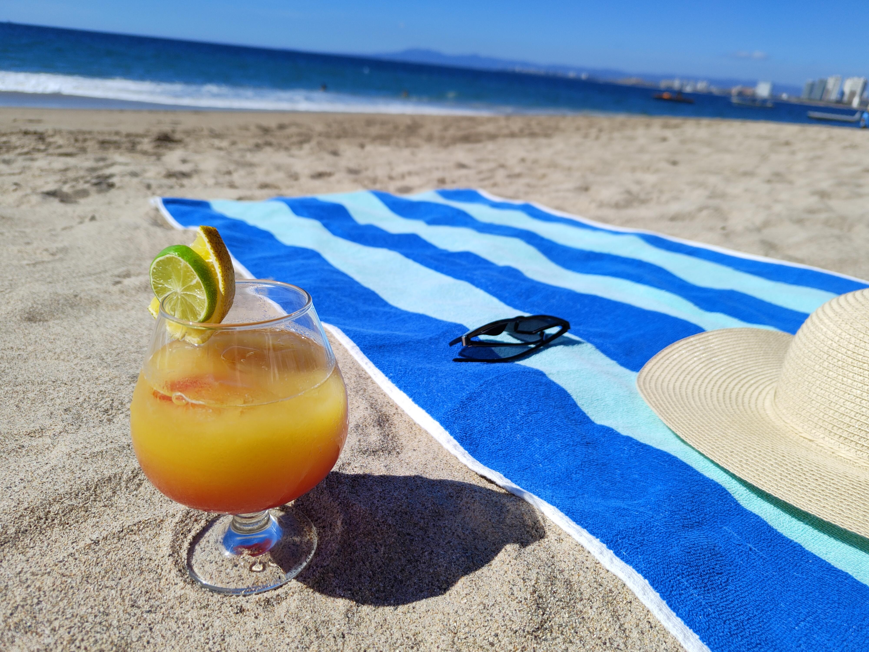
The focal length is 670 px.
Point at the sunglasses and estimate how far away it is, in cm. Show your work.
Position in the image: (509, 338)
Opposite edges: (453, 358), (569, 323)
Size in pixels = sqrt((569 - 453)^2 + (358 - 323)^2) = 121 px
Actual size ≈ 10.0 cm
Depth = focal length * actual size / size in pixels = 670 * 10.0 / 121 = 55.4 cm
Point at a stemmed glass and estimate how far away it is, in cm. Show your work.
Position in the image: (242, 431)
Opposite edges: (240, 593), (245, 280)
Size in pixels = sqrt((245 - 240)^2 + (593 - 280)^2) = 313 px
Actual size ≈ 14.9 cm
Depth = focal length * actual size / size in pixels = 670 * 14.9 / 313 = 31.9 cm
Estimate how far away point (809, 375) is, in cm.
40.9
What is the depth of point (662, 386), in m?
0.47
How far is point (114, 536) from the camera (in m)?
0.37
